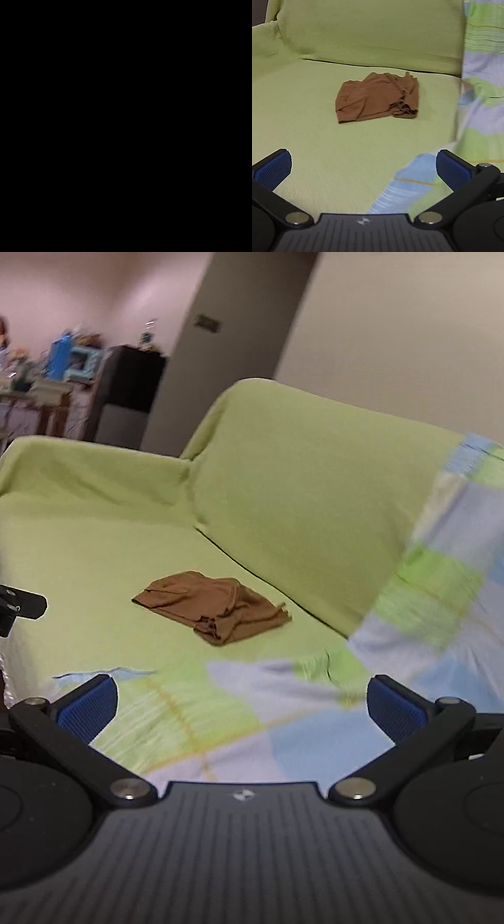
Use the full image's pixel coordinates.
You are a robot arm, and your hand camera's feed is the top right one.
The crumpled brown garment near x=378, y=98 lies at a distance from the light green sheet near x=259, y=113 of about 11.4 inches.
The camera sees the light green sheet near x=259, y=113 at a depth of 19.3 inches.
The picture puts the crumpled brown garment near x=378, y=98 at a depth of 19.5 inches.
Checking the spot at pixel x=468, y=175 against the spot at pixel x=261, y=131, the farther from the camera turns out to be the spot at pixel x=261, y=131.
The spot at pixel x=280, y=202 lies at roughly 2.8 inches from the camera.
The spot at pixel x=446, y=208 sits 2.7 inches from the camera.
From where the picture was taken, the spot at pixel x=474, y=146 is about 10.7 inches away.
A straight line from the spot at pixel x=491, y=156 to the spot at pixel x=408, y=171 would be 4.8 inches long.
